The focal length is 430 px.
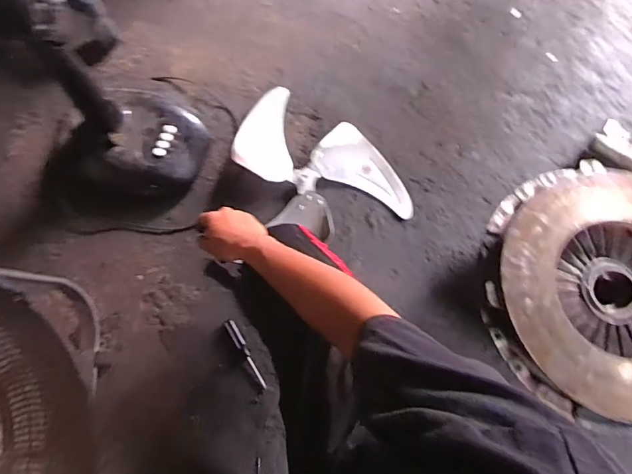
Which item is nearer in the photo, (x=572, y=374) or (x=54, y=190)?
(x=572, y=374)

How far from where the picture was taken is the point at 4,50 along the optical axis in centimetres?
87.4

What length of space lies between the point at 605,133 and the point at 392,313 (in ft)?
2.562

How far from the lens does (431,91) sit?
3.267ft

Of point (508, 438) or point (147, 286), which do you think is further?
point (147, 286)

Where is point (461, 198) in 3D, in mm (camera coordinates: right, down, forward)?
(309, -83, 936)

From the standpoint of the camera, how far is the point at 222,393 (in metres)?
0.818

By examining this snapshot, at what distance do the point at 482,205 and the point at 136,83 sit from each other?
0.783m

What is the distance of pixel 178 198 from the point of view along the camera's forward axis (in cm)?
90.4

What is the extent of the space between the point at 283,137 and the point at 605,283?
67.5 centimetres

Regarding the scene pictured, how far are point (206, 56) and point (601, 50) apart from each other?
3.034 feet

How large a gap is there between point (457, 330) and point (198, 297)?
51.4 centimetres

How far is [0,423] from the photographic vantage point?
638 millimetres

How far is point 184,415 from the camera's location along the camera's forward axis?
0.810m

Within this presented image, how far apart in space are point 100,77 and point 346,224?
601mm

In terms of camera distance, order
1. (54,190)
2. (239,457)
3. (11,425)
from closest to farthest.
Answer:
(11,425) → (239,457) → (54,190)

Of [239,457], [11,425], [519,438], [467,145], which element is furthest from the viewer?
[467,145]

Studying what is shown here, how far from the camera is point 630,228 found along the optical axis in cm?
81.5

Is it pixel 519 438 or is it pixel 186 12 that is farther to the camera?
pixel 186 12

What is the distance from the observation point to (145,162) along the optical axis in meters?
0.860

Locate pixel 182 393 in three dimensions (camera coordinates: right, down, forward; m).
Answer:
(-0.254, 0.298, 0.819)

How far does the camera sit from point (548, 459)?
21.1 cm

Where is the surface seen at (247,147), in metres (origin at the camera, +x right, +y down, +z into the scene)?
(-0.146, -0.191, 0.915)
